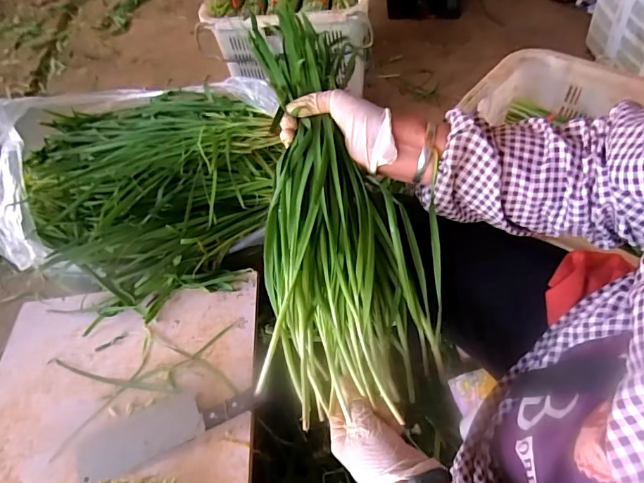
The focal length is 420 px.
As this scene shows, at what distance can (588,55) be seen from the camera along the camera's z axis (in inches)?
63.89

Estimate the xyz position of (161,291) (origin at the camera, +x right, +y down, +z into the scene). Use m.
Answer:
(-0.261, 0.086, 0.722)

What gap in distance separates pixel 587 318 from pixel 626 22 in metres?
1.42

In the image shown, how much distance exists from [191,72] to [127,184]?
1.31 metres

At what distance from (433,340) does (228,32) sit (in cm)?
115.4

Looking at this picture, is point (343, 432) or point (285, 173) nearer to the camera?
point (343, 432)

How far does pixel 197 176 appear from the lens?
0.80 m

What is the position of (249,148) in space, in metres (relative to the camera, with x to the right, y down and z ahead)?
(-0.128, -0.167, 0.812)

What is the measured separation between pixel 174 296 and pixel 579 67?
950mm

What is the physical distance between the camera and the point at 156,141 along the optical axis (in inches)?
31.75

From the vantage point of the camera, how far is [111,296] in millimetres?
723

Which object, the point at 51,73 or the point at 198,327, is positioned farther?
the point at 51,73

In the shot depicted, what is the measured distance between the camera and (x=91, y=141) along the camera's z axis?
883 millimetres

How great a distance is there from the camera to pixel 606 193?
0.35 m

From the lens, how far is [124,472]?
556mm

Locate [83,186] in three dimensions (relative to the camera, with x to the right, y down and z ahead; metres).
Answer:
(-0.408, -0.090, 0.785)

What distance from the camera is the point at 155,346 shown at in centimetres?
66.3

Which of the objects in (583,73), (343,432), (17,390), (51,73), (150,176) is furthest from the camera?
(51,73)

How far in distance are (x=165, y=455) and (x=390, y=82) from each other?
4.927ft

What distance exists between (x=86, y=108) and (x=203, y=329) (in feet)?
1.93

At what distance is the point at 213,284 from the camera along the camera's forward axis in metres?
0.71

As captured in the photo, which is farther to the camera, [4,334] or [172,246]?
[4,334]

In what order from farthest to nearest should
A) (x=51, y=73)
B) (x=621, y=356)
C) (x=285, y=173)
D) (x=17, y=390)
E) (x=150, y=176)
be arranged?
(x=51, y=73)
(x=150, y=176)
(x=17, y=390)
(x=285, y=173)
(x=621, y=356)
